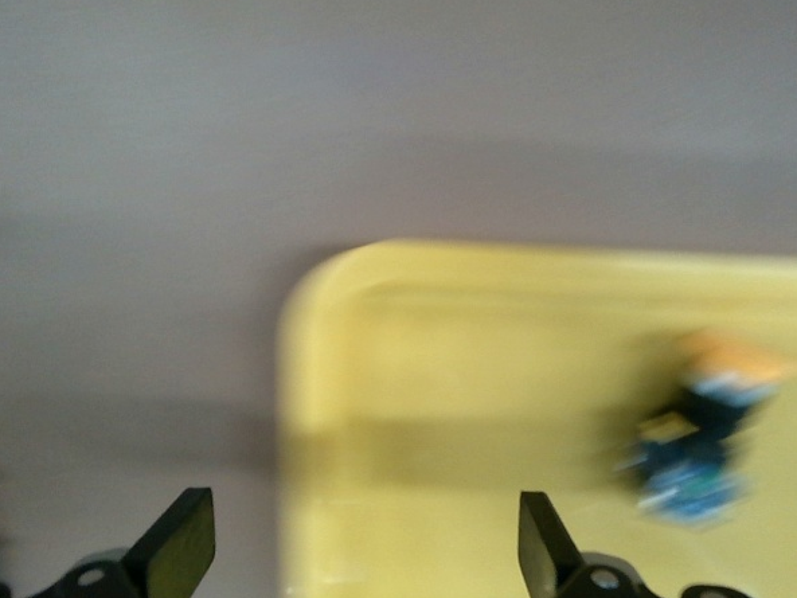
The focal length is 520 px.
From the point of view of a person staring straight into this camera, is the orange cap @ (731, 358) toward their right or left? left
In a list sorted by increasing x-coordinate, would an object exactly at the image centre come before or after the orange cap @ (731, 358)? before
